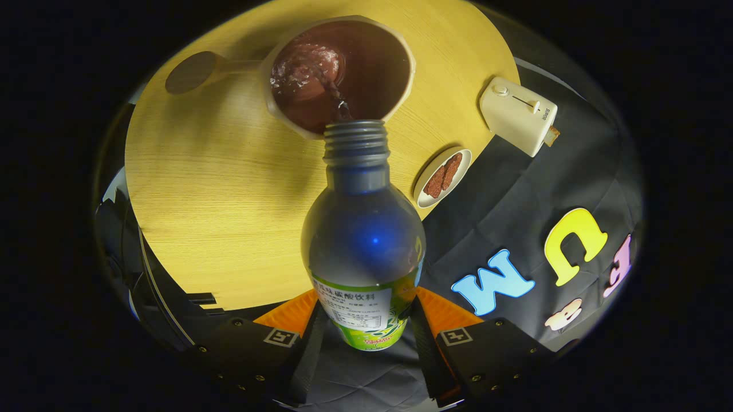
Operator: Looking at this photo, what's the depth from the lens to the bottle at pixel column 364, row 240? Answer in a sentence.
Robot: The bottle at pixel column 364, row 240 appears at a camera distance of 71 mm.
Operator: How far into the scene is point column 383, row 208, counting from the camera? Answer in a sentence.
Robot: Seen from the camera, point column 383, row 208 lies at a depth of 76 mm.
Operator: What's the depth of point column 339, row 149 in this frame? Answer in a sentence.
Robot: From where the picture was taken, point column 339, row 149 is about 70 mm away.
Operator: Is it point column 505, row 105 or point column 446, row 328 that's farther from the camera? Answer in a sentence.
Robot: Of the pair point column 505, row 105 and point column 446, row 328, the one farther out is point column 505, row 105.
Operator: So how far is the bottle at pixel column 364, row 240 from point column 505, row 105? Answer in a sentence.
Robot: Between the bottle at pixel column 364, row 240 and point column 505, row 105, the distance is 421 mm.
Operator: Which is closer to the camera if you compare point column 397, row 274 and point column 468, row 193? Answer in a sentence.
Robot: Of point column 468, row 193 and point column 397, row 274, the one nearer the lens is point column 397, row 274.
